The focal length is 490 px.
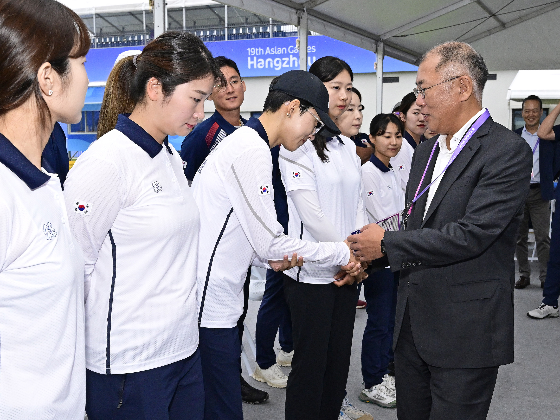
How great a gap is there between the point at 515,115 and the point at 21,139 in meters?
14.0

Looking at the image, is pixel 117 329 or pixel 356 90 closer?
pixel 117 329

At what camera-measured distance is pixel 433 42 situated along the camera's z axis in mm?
6779

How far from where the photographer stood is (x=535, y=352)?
3.61 meters

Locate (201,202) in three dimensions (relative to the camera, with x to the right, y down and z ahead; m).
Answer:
(-0.26, -0.02, 1.62)

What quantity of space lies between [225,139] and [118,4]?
3142 mm

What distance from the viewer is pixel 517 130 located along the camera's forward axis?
18.4 feet

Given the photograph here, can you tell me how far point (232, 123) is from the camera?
9.47 ft

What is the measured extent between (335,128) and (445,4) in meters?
4.75

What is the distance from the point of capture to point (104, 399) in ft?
4.14

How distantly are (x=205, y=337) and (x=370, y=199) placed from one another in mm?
1664

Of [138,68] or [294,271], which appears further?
[294,271]

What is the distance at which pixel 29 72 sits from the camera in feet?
2.82

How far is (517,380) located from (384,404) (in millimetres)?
994

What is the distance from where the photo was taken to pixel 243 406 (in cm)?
281

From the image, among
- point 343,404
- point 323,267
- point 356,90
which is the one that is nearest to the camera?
point 323,267

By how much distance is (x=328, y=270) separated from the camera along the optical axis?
205cm

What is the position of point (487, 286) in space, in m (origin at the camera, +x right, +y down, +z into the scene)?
(0.65, 0.24, 1.55)

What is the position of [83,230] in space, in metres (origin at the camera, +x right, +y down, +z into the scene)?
(-0.47, 0.05, 1.19)

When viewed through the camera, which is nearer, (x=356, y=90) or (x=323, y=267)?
(x=323, y=267)

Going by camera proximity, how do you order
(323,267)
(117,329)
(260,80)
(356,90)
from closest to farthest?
(117,329) < (323,267) < (356,90) < (260,80)

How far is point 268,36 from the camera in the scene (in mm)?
10925

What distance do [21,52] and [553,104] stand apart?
1075 centimetres
